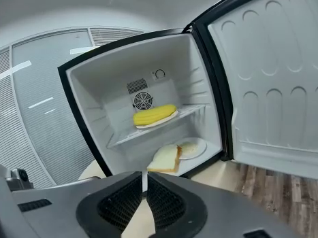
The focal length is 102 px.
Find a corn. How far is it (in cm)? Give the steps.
Location: (154, 114)
Edges: (133, 120), (176, 109)
Apparent size = √((176 − 133)² + (120 − 109)²) = 44 px
Physical size ≈ 14.6 cm
Distance = focal length × physical size ÷ apparent size = 102 × 14.6 ÷ 44 = 33.8 cm
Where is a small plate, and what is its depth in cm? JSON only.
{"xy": [193, 148], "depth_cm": 36.9}
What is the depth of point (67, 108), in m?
0.983
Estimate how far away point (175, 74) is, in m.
0.407
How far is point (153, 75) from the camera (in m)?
0.433
